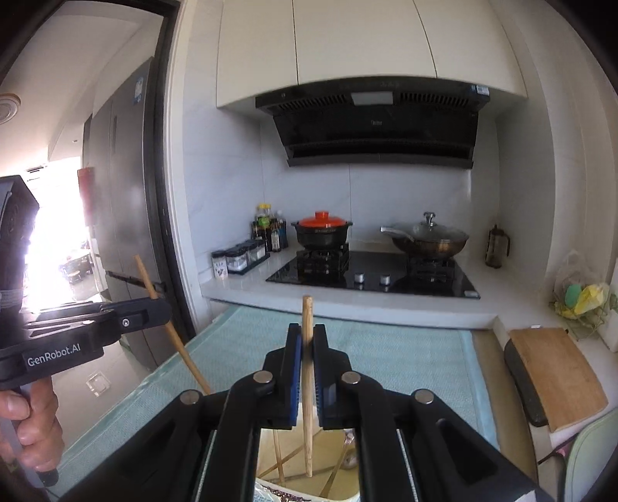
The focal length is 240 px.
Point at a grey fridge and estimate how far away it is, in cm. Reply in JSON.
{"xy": [127, 231], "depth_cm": 88.5}
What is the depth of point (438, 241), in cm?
68.3
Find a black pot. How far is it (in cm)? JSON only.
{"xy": [312, 238], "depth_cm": 90.6}
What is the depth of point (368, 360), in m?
0.520
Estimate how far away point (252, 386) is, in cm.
7.3
